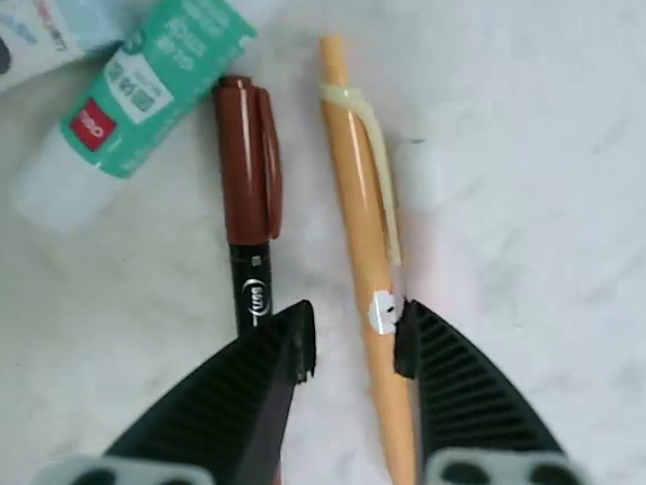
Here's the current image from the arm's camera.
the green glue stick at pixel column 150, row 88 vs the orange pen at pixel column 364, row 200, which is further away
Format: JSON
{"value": "orange pen"}
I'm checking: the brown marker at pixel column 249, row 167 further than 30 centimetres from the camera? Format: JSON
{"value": false}
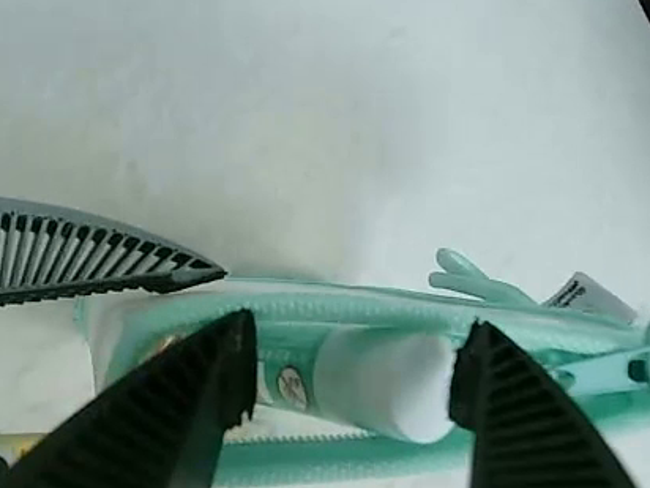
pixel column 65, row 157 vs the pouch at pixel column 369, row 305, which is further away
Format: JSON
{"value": "pixel column 65, row 157"}
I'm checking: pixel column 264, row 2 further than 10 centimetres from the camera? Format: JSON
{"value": true}
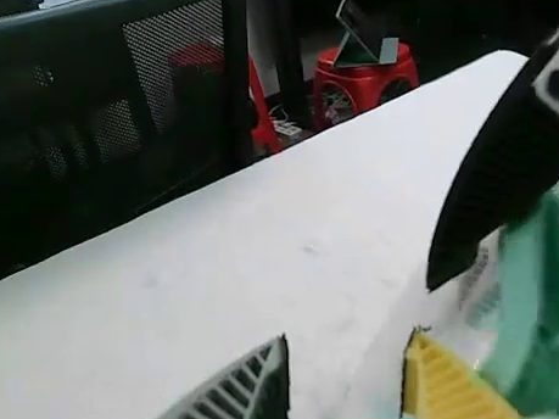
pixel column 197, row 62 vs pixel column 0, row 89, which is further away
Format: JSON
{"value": "pixel column 197, row 62"}
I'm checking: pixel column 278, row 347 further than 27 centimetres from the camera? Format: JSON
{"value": false}
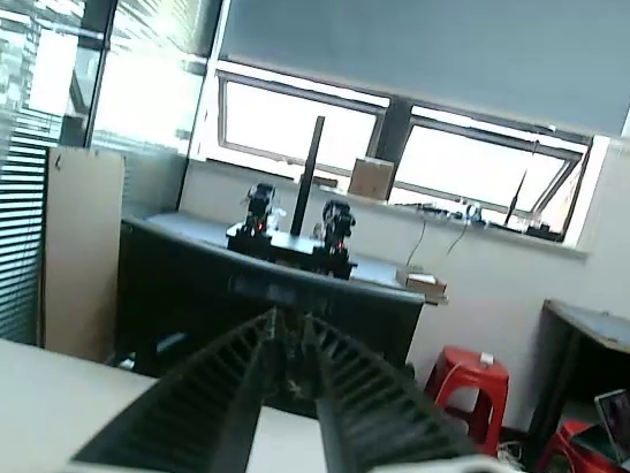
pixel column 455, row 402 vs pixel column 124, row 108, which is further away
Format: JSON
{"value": "pixel column 455, row 402"}
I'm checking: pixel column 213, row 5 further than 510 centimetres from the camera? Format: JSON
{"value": false}
